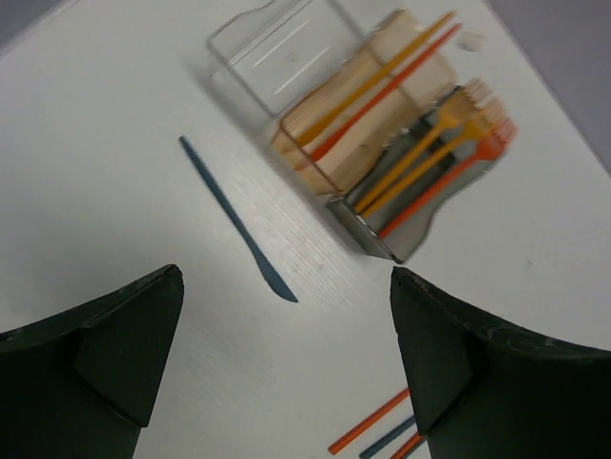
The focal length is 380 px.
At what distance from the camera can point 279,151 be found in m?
0.357

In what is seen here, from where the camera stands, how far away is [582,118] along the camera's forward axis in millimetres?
446

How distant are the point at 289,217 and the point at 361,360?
0.165 m

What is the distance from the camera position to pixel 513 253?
434 millimetres

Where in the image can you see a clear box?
(272,53)

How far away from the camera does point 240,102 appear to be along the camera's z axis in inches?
13.98

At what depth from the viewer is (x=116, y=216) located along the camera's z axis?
12.92 inches

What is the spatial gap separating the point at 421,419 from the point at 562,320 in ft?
1.470

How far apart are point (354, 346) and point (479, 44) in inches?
14.37

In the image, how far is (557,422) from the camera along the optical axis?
5.6cm

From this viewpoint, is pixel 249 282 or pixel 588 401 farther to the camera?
pixel 249 282

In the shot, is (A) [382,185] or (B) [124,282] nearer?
(B) [124,282]

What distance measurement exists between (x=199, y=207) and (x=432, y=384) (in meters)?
0.284

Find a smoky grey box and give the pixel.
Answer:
(391,244)

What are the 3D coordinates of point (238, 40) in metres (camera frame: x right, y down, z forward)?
(-0.057, -0.183, 0.354)

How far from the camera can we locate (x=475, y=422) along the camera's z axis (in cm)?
7.7

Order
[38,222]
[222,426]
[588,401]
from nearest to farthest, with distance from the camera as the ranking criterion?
[588,401] < [38,222] < [222,426]

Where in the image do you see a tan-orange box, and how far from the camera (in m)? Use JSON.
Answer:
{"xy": [368, 148], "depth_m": 0.372}

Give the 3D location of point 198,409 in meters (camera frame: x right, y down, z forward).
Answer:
(-0.093, 0.163, 0.344)

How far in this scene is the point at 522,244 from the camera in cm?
43.7
